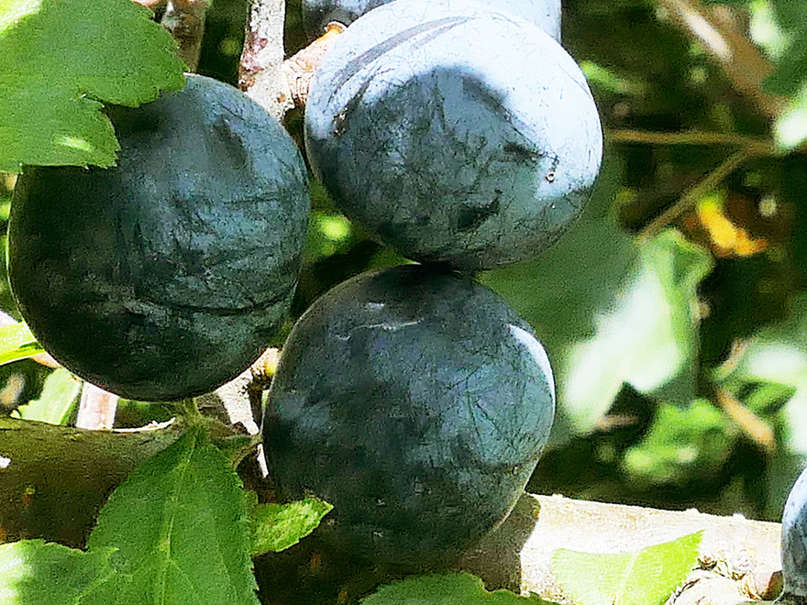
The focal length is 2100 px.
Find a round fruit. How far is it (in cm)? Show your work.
Pixel: (163, 247)
Edges: (62, 362), (273, 122)
Apparent size = sqrt((273 - 62)^2 + (362 - 122)^2) = 320 px
True size ≈ 1.5 cm
Distance from the camera = focal length * true size / apparent size = 2100 * 1.5 / 320 = 9.8 cm
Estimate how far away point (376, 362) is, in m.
0.10
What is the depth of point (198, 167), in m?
0.10
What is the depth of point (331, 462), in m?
0.10
